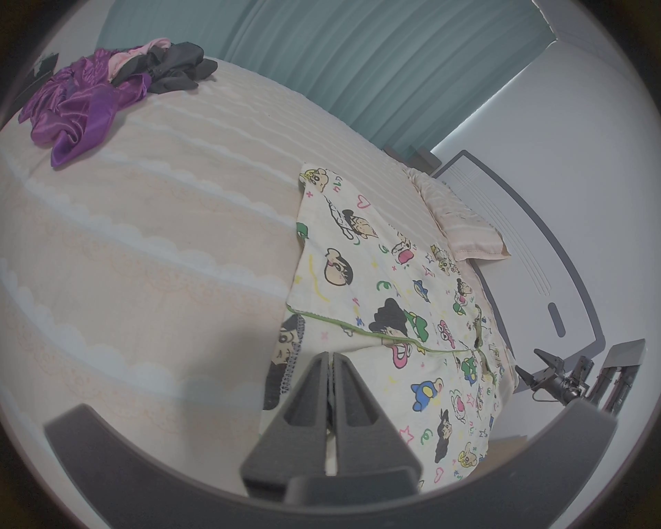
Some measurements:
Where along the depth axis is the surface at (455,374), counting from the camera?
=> 20.3 cm
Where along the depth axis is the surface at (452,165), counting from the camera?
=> 104.1 cm
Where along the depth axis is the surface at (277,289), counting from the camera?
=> 13.0 cm
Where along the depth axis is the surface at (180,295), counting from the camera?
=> 8.8 cm
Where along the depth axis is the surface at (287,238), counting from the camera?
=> 16.1 cm
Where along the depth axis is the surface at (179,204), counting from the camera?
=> 11.2 cm
